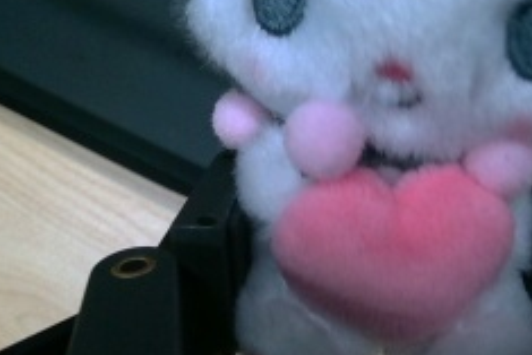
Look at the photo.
For a loop over y counting up from 0 in top-left-origin pixel coordinates, which is reached first, the plush toy or the pink heart?
the plush toy

The pink heart sits toward which compass direction, east or west, if this photo was taken with the camera level and looking south?
west

